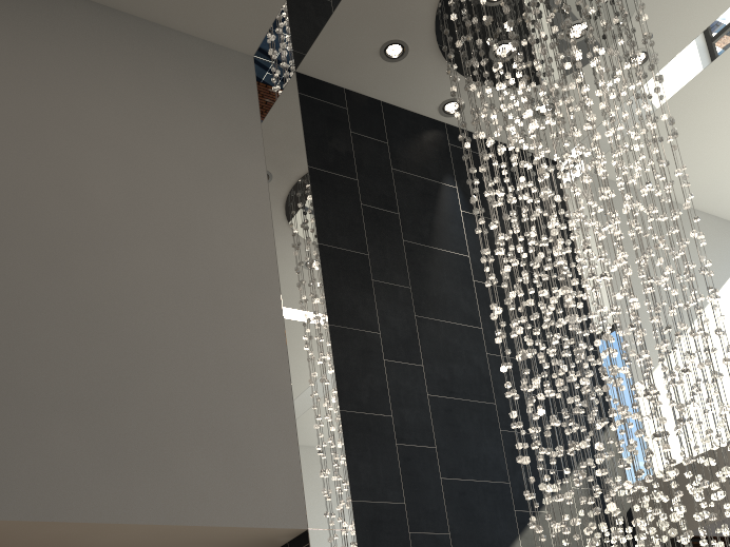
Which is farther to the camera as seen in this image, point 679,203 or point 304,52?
point 679,203

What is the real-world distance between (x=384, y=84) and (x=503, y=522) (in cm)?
310

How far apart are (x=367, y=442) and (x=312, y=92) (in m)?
2.46

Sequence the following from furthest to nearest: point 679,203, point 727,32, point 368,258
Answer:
point 679,203, point 727,32, point 368,258

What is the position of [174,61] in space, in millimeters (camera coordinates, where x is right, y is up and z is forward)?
(-1121, 1199, 6010)

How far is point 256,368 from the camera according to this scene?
17.0 ft

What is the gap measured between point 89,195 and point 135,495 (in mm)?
1681

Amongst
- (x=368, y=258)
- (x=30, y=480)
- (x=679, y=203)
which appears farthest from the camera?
(x=679, y=203)

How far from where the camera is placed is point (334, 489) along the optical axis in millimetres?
5014

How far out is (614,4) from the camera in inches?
250

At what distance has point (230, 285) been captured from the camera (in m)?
5.38

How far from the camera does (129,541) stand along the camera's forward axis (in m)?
4.57

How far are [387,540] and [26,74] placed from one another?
316 centimetres

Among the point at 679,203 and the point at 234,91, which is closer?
the point at 234,91

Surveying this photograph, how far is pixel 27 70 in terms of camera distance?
17.8 feet

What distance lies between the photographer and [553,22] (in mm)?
6253

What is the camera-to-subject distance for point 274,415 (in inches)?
200

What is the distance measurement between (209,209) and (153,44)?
1.09 m

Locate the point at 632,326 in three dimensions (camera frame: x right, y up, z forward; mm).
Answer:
(1315, -249, 4513)

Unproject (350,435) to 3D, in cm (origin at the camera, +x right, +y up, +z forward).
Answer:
(-9, -92, 526)

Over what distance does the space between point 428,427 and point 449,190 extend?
1929 mm

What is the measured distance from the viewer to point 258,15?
6.13 meters

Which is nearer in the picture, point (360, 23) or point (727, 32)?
point (360, 23)
